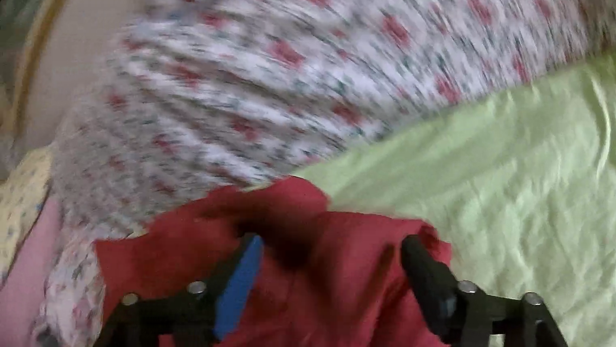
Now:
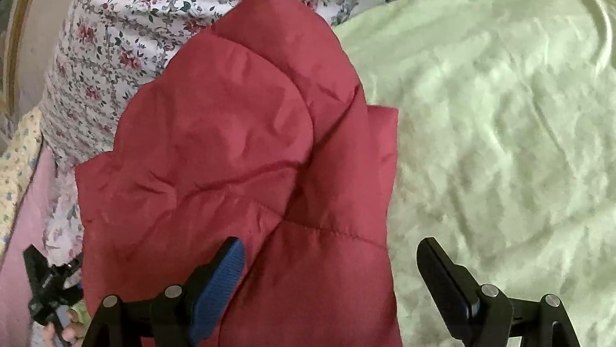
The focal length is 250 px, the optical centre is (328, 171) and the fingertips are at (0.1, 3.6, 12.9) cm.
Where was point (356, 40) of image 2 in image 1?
[401, 162]
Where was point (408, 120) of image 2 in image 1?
[456, 249]
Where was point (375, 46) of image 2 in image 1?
[420, 172]
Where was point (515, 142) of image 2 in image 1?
[535, 258]
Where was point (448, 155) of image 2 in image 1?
[488, 275]
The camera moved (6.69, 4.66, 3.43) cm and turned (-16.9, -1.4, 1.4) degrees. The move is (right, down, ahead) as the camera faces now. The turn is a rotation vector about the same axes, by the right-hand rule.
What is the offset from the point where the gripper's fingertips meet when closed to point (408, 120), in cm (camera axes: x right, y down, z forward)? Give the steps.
In image 1: (456, 249)
Lens distortion: too large to triangulate
Depth by eye ≈ 18.4 cm
Right of the camera ≈ 6.2 cm
Down from the camera ≈ -3.9 cm
Offset = (right, down, depth) - fingertips = (6.2, -3.9, 18.4) - (0.1, 3.6, 12.9) = (6.1, -7.5, 5.5) cm
If I closed now, would that point be between the fingertips? no
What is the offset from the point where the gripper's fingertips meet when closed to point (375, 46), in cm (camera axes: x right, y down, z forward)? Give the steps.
In image 1: (420, 172)
Lens distortion: noticeable, but triangulation still works here
Corrected for the turn = (420, 172) rotated by (16.9, 1.4, -1.4) degrees = (430, 93)
Parallax in x = 430 - 375 = 55 px
Pixels from centre = 430 - 328 = 102 px
Depth = (focal length * move right - pixels from centre * move ahead) / parallax = (250 * 6.69 - 102 * 3.43) / 55 = (1672.5 - 349.86) / 55 = 1322.64 / 55 = 24.0 cm
Right of the camera ≈ 5.0 cm
Down from the camera ≈ -13.3 cm
Offset = (right, down, depth) - fingertips = (5.0, -13.3, 24.0) - (0.1, 3.6, 12.9) = (4.9, -16.9, 11.1) cm
If I closed now, would that point be between the fingertips? no
